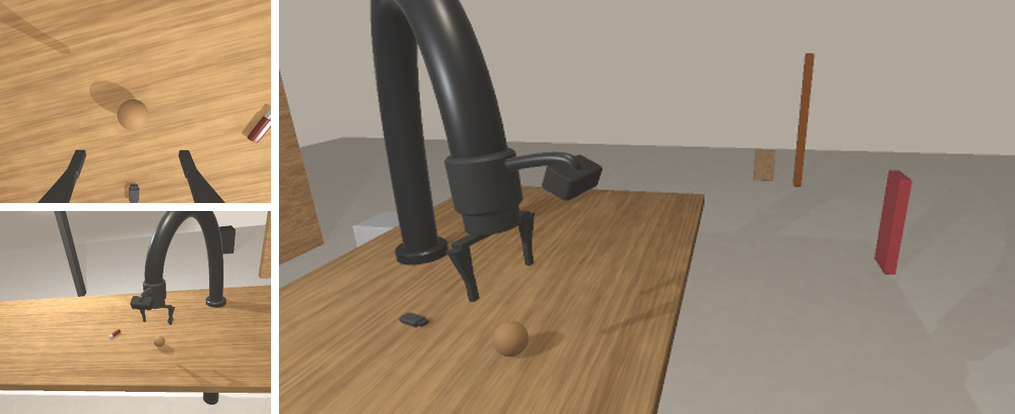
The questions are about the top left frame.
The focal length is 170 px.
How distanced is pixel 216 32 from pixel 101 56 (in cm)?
15.0

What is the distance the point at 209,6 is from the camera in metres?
0.202

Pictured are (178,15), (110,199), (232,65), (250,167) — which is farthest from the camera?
(110,199)

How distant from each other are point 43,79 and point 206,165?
297 millimetres

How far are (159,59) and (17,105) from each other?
0.216 metres

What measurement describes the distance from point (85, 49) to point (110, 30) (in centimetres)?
4.1

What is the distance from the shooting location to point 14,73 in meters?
0.232

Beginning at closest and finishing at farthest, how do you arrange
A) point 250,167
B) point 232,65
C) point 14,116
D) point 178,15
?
point 178,15
point 232,65
point 14,116
point 250,167

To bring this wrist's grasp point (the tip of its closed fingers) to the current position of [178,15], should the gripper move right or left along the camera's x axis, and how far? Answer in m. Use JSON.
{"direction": "right", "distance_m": 0.056}

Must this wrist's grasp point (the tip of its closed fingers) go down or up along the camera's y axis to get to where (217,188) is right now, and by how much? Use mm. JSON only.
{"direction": "down", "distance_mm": 115}

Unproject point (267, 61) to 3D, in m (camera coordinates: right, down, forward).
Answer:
(0.178, -0.054, 0.226)

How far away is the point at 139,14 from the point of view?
0.205 metres

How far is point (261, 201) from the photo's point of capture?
328 millimetres

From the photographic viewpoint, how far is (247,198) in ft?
1.066

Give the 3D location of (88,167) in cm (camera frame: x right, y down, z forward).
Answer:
(-8.2, 11.7, 29.5)

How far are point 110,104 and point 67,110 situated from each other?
0.214 feet

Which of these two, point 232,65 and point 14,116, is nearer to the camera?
point 232,65

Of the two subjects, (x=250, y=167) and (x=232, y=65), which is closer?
(x=232, y=65)

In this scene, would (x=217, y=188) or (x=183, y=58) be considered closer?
(x=183, y=58)

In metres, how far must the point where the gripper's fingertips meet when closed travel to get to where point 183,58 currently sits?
0.143

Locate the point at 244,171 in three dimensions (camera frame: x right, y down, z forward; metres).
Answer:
(0.195, 0.125, 0.299)

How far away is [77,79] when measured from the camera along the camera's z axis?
23.5cm

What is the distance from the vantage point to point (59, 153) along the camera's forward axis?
283mm

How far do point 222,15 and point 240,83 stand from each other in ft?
0.311

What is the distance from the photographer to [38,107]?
9.89 inches

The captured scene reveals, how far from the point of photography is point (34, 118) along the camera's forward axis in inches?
10.17

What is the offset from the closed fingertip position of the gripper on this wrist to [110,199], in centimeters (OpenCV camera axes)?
(-4.5, 14.2, 16.9)
